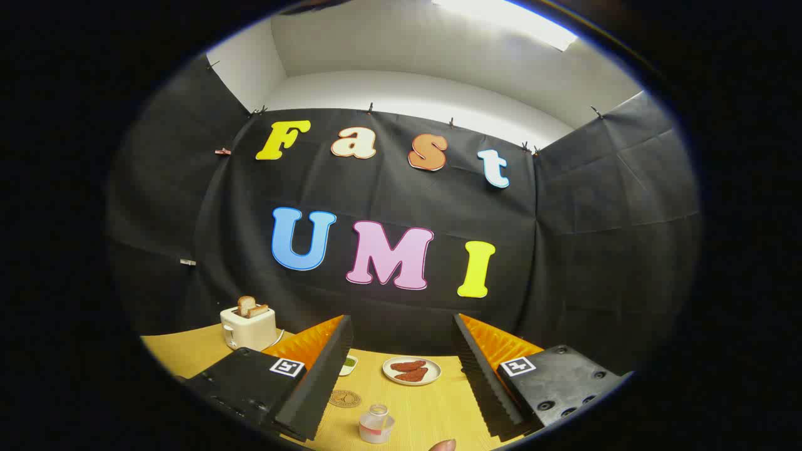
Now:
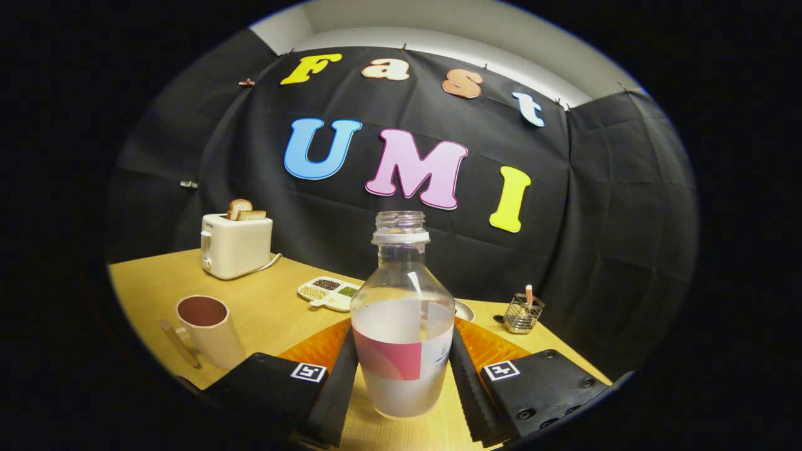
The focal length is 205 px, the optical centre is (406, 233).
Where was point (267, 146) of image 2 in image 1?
[254, 231]
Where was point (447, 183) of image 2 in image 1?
[416, 268]
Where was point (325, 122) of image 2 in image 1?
[303, 213]
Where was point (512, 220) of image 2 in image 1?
[478, 288]
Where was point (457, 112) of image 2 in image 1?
[423, 190]
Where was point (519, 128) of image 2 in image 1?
[484, 195]
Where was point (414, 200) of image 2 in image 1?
[389, 285]
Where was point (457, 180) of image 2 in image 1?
[425, 263]
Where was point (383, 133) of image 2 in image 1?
[356, 225]
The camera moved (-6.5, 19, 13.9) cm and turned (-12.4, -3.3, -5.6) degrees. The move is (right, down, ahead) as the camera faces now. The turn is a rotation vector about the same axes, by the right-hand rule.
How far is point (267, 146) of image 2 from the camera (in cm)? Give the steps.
In image 1: (254, 231)
Lens distortion: too large to triangulate
Depth ≈ 68.2 cm
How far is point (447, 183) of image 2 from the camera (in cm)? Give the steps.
In image 1: (416, 268)
Lens distortion: too large to triangulate
Depth ≈ 72.5 cm
